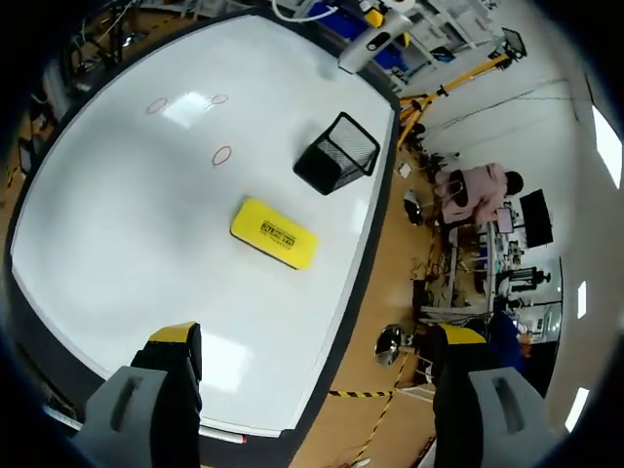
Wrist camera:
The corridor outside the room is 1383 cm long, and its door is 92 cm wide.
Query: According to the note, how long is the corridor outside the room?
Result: 1383 cm
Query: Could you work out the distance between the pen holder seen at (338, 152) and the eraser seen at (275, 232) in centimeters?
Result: roughly 12.3 cm
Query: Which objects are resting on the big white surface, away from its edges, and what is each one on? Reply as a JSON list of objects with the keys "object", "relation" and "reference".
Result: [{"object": "yellow eraser", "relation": "on", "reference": "whiteboard"}, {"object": "black mesh holder", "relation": "on", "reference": "whiteboard"}]
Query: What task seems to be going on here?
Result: Probably wiping marks off a whiteboard
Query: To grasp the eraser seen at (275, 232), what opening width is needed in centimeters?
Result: roughly 5.4 cm
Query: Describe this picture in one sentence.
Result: A wide-angle view from a gripper shows a whiteboard with a yellow eraser, a black mesh holder and a few small red loops drawn on it, in a busy workshop-like room.
